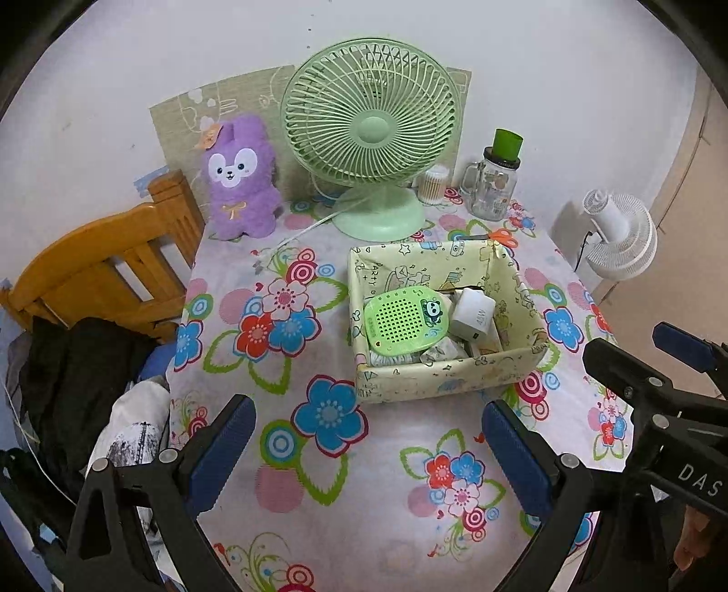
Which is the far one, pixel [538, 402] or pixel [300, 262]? Pixel [300, 262].
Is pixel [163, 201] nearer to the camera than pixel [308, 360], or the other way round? Pixel [308, 360].
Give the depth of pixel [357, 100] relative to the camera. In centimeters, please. ~23.5 cm.
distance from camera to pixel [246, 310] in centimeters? ~38.7 cm.
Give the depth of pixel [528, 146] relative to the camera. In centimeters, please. ~51.5 cm.
